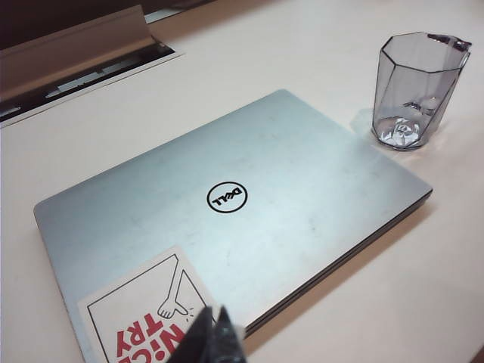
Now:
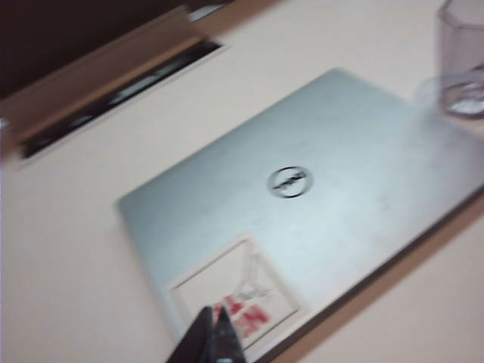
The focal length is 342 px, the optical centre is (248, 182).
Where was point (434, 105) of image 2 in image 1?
[368, 135]
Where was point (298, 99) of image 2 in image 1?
[243, 115]
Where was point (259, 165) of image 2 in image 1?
[196, 178]
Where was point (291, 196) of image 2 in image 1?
[226, 211]
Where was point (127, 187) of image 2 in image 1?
[53, 189]
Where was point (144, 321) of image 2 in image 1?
[54, 337]
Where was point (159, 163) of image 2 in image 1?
[93, 166]
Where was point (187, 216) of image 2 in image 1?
[115, 226]
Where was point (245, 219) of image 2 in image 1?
[176, 233]
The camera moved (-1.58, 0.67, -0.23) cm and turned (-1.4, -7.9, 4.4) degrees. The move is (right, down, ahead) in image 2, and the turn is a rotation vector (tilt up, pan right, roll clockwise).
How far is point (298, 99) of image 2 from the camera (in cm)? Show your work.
Same point in image 1: (243, 115)
Lens distortion: small
With the camera's turn undone = (243, 115) rotated by (1.4, 7.9, -4.4) degrees = (285, 105)
Parallax in x = 285 - 298 = -13 px
Pixels from centre = 285 - 248 = 37 px
Depth = (focal length × move right - pixels from centre × move ahead) / parallax = (342 × (-1.58) - 37 × (-0.23)) / (-13) = (-540.36 - (-8.51)) / (-13) = -531.85 / (-13) = 40.9 cm
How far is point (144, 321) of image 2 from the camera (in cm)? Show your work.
Same point in image 1: (54, 337)
Lens distortion: small
With the camera's turn undone = (54, 337) rotated by (1.4, 7.9, -4.4) degrees = (125, 329)
Parallax in x = 125 - 144 = -19 px
Pixels from centre = 125 - 248 = -123 px
Depth = (focal length × move right - pixels from centre × move ahead) / parallax = (342 × (-1.58) - (-123) × (-0.23)) / (-19) = (-540.36 - 28.29) / (-19) = -568.65 / (-19) = 29.9 cm
